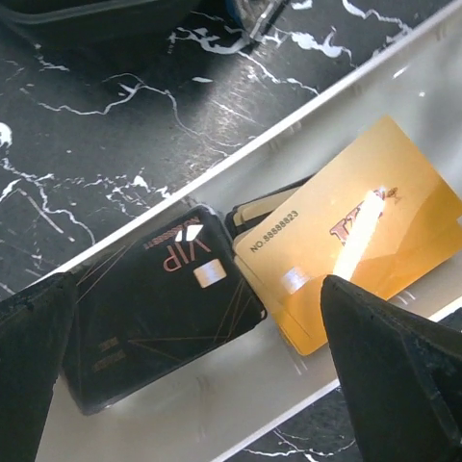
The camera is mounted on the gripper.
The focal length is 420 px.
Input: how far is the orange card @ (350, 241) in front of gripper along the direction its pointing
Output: Something like 2.8 centimeters.
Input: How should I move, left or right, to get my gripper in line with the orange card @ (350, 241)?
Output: Confirmed: right.
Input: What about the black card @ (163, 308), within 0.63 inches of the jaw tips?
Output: Nope.
